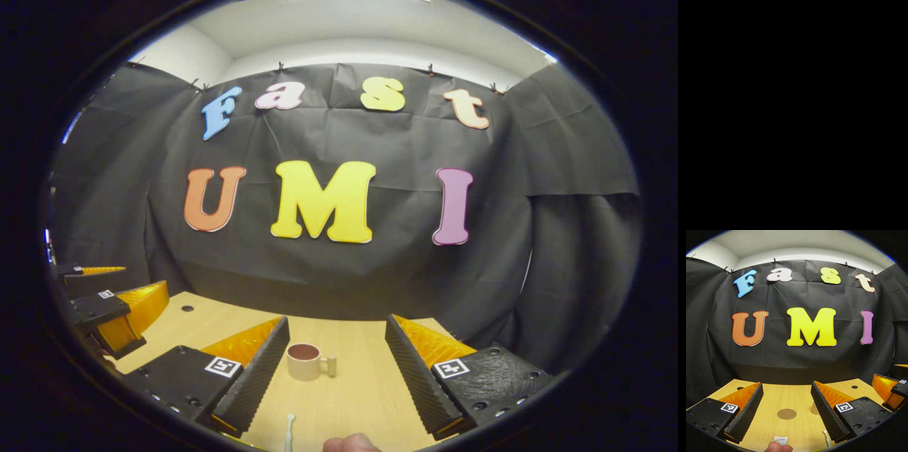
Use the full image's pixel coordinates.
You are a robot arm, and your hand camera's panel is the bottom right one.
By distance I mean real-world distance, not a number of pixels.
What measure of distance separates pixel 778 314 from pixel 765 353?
0.319 meters

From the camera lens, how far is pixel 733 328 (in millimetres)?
633

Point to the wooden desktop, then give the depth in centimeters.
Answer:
(777,396), 48.0 centimeters

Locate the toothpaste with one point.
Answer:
(781, 440)

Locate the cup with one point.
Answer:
(814, 409)

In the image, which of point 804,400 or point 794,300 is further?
point 794,300

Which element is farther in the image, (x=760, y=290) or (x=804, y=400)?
(x=760, y=290)

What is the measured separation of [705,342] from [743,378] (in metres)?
0.468

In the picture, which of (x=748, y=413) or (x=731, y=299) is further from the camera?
(x=731, y=299)

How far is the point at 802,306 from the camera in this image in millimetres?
665

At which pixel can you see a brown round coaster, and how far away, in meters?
(787,413), 0.332 meters

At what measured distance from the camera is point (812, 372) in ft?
2.141

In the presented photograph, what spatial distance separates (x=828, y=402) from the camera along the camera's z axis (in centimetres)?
8.1

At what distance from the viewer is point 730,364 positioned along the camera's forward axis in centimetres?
61.5

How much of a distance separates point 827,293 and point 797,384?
2.677 feet

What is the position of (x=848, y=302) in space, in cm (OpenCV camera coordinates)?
(41.9, -35.2, 66.8)

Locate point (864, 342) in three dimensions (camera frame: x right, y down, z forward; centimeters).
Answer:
(51.7, 1.2, 62.8)

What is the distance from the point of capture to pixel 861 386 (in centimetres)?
54.2

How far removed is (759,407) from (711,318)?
2.743 feet

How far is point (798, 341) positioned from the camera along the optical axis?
660mm

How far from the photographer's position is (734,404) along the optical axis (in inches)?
2.57
